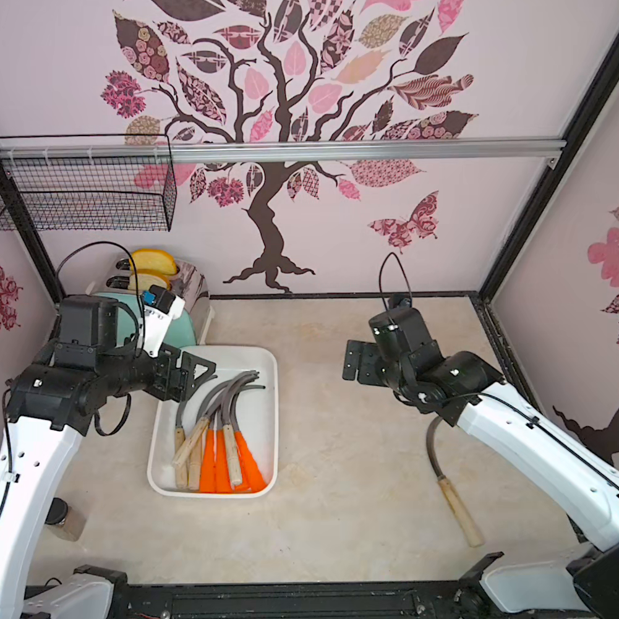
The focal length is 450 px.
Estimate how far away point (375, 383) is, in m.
0.711
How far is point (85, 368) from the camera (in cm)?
51.7
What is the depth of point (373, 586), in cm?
79.5
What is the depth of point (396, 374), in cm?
61.5
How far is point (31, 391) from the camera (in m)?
0.461
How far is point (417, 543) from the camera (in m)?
0.838
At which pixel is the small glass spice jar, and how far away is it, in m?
(67, 522), 0.787 m
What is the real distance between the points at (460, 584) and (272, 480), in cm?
33.8
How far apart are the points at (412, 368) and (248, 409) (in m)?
0.506
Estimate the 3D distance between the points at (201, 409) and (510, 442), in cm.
65.3
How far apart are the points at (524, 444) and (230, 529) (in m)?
0.568
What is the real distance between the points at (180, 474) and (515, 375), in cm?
85.4
